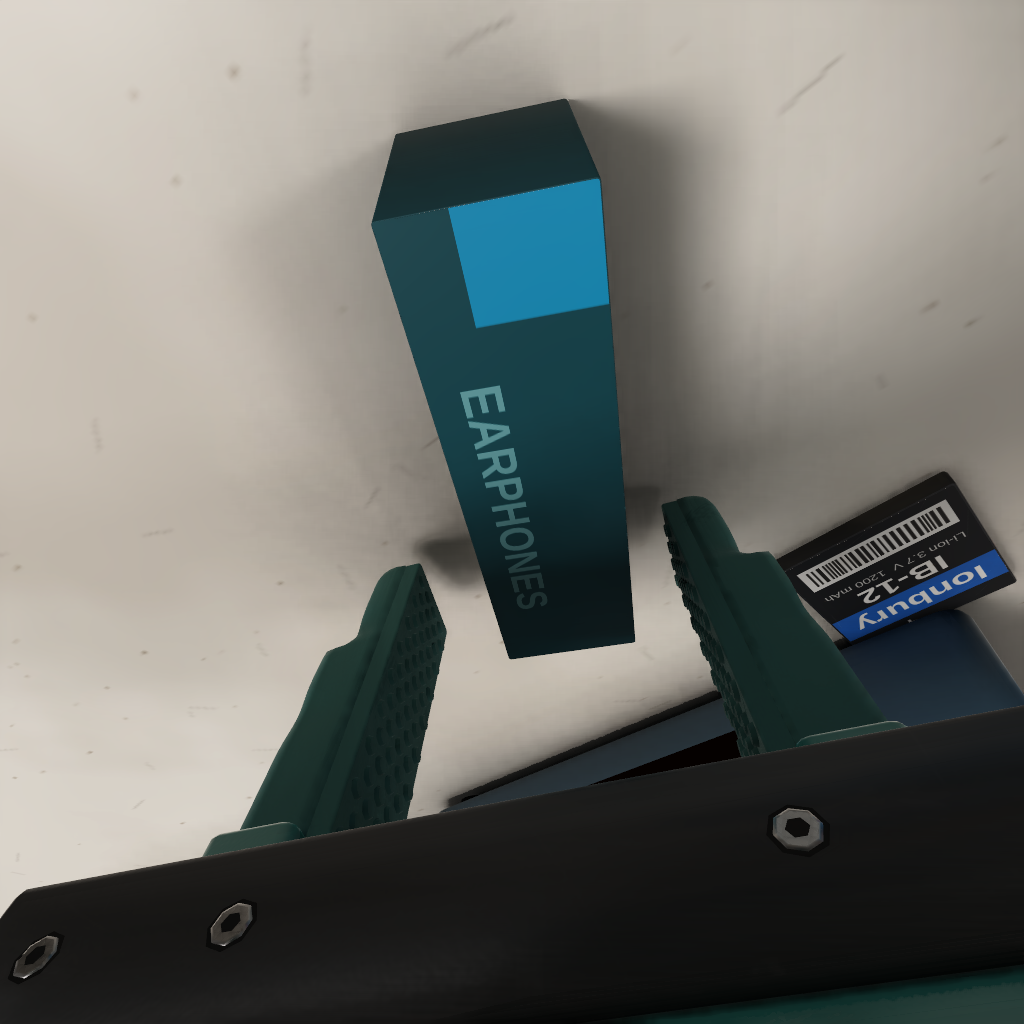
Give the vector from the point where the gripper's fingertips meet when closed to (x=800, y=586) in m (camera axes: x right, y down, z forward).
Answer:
(0.066, 0.006, 0.020)

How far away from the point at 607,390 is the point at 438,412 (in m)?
0.02

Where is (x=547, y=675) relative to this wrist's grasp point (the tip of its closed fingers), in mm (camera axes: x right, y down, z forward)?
(3, 37, 53)

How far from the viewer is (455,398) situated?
0.300ft

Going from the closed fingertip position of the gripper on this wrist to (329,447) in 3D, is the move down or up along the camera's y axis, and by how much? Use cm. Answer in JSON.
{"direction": "up", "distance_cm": 2.7}

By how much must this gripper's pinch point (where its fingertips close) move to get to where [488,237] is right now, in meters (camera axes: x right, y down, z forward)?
(-0.011, -0.045, -0.076)

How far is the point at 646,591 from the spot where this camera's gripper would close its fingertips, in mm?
39

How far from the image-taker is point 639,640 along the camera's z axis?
0.19 m

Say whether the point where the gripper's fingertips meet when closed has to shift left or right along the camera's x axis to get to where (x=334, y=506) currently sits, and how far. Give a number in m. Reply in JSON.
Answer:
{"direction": "left", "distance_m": 0.049}

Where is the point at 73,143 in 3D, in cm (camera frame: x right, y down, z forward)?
(-6.4, -5.4, 9.8)

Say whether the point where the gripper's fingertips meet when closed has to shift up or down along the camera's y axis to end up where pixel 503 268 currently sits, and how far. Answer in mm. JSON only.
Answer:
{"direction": "up", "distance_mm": 42}

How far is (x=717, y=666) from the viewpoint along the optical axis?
10.4 cm

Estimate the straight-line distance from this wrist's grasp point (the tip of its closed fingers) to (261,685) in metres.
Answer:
0.10

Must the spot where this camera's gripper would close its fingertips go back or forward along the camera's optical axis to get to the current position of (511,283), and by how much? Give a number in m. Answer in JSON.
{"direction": "back", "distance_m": 0.072}

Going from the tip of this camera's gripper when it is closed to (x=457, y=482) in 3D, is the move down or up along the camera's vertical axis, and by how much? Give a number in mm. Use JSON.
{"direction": "up", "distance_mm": 18}

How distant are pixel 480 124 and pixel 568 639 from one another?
0.297 ft

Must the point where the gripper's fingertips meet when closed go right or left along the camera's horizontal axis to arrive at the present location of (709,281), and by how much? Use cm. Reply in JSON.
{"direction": "right", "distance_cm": 2.7}

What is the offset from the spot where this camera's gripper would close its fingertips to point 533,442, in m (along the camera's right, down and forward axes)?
(-0.005, -0.024, -0.055)

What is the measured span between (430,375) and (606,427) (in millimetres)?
26

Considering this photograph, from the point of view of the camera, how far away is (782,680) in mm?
85
